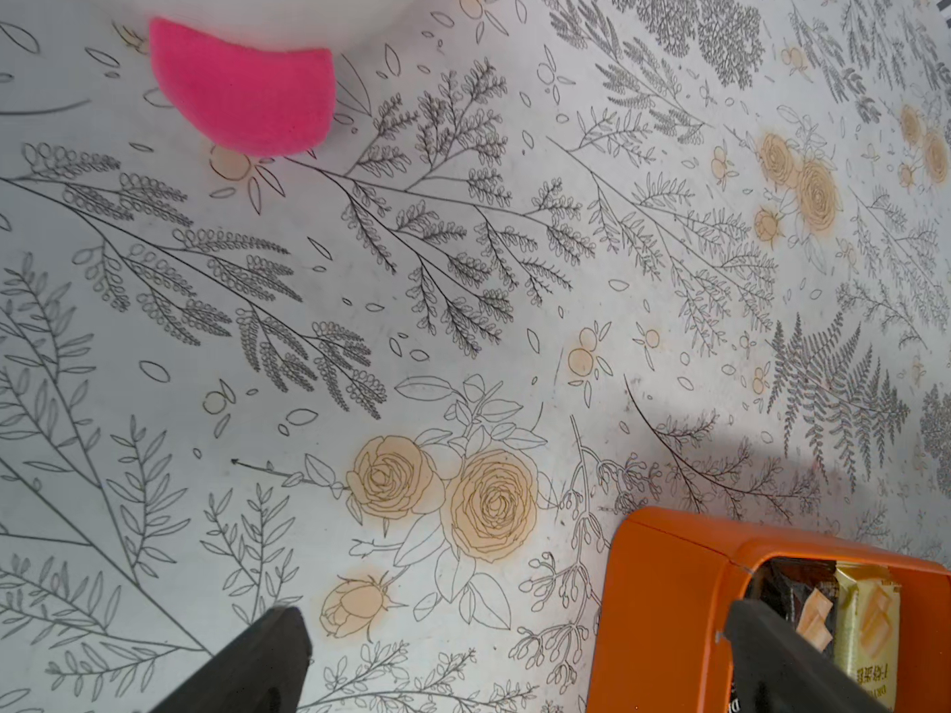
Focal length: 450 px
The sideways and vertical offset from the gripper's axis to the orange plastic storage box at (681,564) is 6.5 centimeters to the right and 4.9 centimeters down.
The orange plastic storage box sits 16.7 centimeters from the camera.
